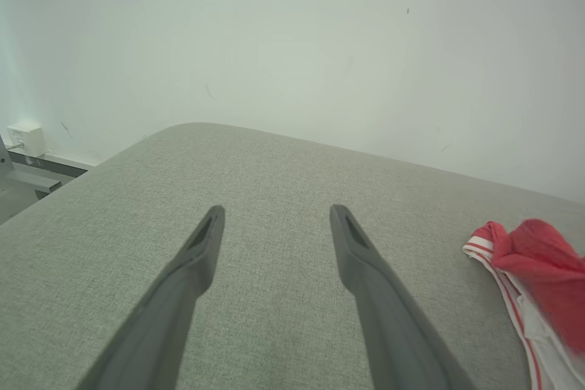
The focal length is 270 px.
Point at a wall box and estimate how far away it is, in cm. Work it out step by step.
Position in the image: (25, 137)
Edge pixels: (22, 122), (33, 156)
Apparent size = sqrt((33 - 22)^2 + (156 - 122)^2) = 36 px
Actual size: about 11.0 cm
Depth = focal length * actual size / apparent size = 270 * 11.0 / 36 = 82.5 cm
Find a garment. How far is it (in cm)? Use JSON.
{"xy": [550, 281], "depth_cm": 20.0}
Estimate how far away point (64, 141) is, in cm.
81.3
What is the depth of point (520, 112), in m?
0.545
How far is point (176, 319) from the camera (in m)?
0.065
